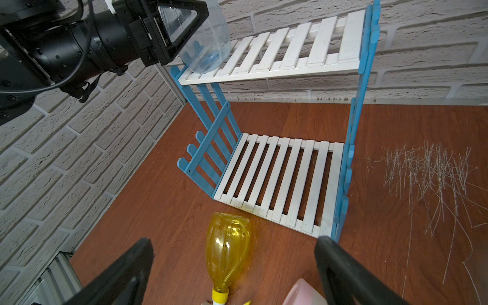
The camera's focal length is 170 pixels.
Operator: Looking at the image, does the shelf rack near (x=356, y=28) sit to the right of the end effector? Answer yes or no.
Robot: yes
Operator: How far ahead of your fingertips is the yellow bottle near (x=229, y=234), counting only the way the gripper faces in cm? No need to be exact.
Robot: about 16 centimeters
Operator: Along the viewing direction, how far away is the shelf rack in cm? No need to be exact.
Robot: about 20 centimeters
Operator: In order to align with the yellow bottle, should the arm translate left or right?
Robot: left
